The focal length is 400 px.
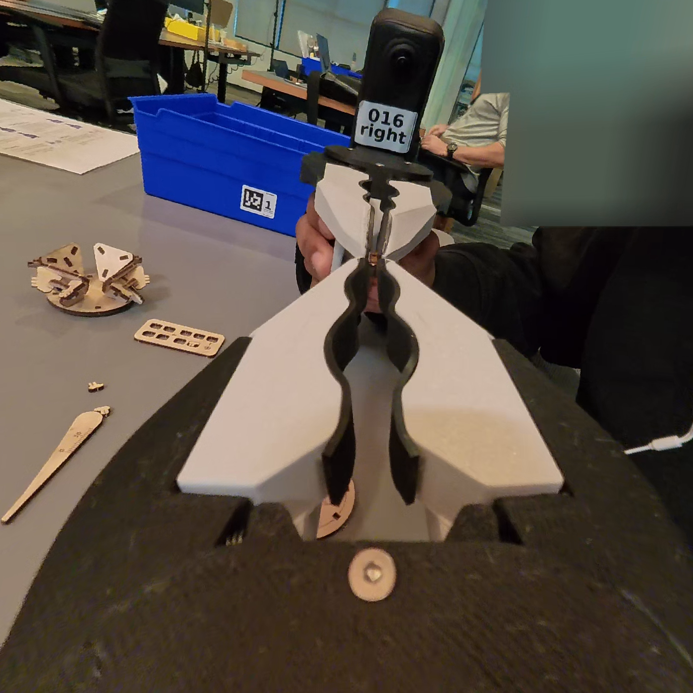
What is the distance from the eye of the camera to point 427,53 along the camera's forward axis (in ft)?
0.710

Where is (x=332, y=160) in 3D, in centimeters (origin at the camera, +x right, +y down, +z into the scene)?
(-0.8, -11.5, 23.3)

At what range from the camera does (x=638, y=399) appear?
0.242 metres

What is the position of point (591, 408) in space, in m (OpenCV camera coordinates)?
(0.177, 0.043, 0.281)

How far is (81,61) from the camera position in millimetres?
2489

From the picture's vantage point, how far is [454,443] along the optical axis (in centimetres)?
7.2

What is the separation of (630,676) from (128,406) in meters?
0.247

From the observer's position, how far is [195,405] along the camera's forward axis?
0.082m

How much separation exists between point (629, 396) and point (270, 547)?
271 mm

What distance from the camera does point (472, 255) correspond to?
0.377 m

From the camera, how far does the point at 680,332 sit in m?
0.226

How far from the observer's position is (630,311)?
0.261 metres

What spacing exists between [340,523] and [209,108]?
23.35 inches

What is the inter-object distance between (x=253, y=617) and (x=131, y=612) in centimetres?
1.4

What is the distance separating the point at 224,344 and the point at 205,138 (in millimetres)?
257

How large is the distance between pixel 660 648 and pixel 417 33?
10.64 inches

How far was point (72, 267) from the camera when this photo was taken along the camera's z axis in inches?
11.60

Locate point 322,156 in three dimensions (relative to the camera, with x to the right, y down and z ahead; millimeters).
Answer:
(-14, -121, 240)
